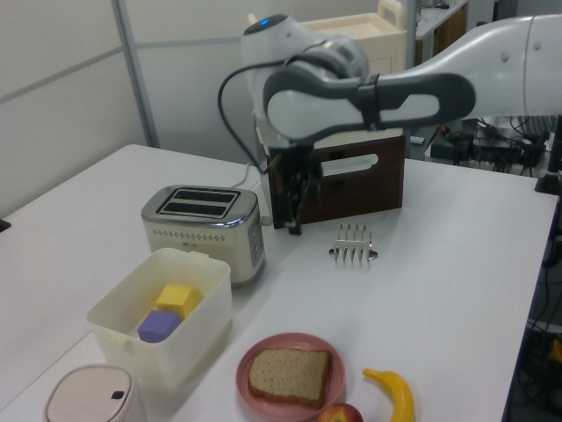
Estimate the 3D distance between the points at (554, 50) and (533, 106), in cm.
6.4
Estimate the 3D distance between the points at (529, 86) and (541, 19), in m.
0.072
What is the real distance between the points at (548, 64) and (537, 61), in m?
0.011
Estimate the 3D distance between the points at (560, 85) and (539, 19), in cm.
7.7
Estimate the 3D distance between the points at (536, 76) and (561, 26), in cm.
5.4
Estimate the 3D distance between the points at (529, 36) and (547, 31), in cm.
1.8
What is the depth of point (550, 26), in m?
0.559
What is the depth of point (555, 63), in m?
0.550
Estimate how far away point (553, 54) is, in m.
0.550
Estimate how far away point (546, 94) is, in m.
0.569
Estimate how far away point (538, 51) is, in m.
0.557
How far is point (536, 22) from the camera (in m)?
0.571
